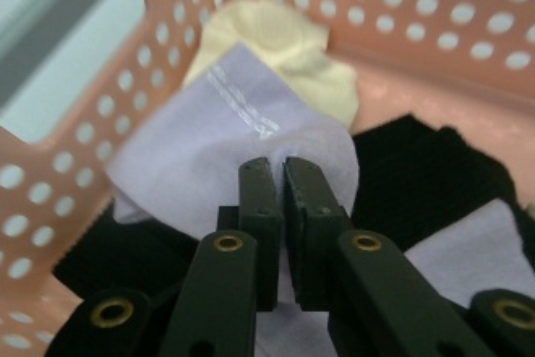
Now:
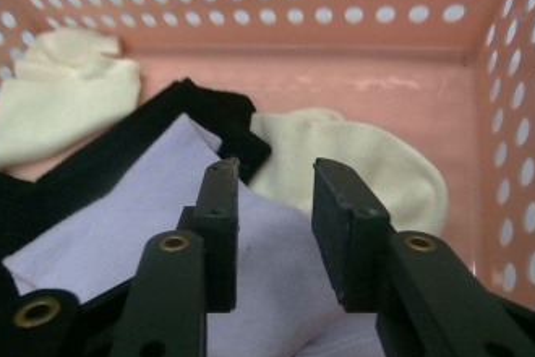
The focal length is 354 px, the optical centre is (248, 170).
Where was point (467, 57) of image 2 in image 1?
out of view
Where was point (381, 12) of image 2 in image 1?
out of view
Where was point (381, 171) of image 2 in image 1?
out of view
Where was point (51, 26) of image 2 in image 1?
out of view
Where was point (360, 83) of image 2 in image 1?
out of view
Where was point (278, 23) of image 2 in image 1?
out of view
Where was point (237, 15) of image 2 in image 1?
[516, 56]
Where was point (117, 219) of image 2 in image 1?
hidden
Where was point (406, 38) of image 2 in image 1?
out of view
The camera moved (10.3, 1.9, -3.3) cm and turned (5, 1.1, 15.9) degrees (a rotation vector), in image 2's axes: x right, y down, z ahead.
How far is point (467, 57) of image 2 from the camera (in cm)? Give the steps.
Same point in image 1: out of view, so can't triangulate
Depth by eye ≈ 17.1 cm
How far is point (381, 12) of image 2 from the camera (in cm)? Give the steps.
Same point in image 1: out of view, so can't triangulate
Depth by eye ≈ 16.9 cm
